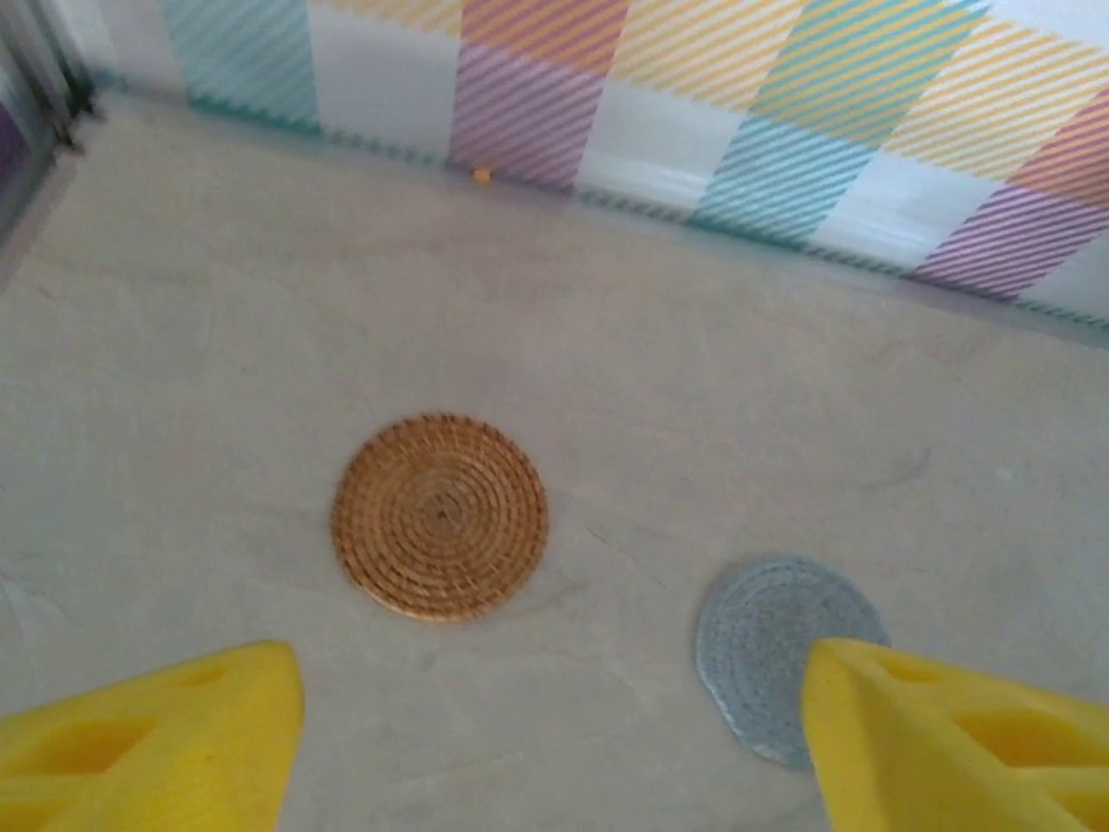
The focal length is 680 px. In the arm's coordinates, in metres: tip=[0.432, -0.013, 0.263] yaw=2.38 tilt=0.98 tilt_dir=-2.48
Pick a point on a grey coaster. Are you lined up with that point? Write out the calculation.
Grey coaster: at (763, 633)
Where the gripper would land if lowered vertically: (430, 758)
Offset right in the image ~ 0.164 m
Offset up in the image ~ 0.058 m
Image right, in the arm's axes = (cos(yaw), sin(yaw)) = (cos(2.38), sin(2.38)) = (-0.724, 0.690)
Image up, in the arm's axes = (-sin(yaw), cos(yaw)) = (-0.690, -0.724)
Move = offset right * image right + offset up * image up = 0.164 * (-0.724, 0.690) + 0.058 * (-0.690, -0.724) = (-0.159, 0.071) m
Target = tip + move = (0.432, -0.013) + (-0.159, 0.071) = (0.273, 0.058) m
Length of the move = sqrt((-0.159)**2 + 0.071**2) = 0.174 m
Lined up (within 0.02 m)? 0.174 >= 0.02, so no
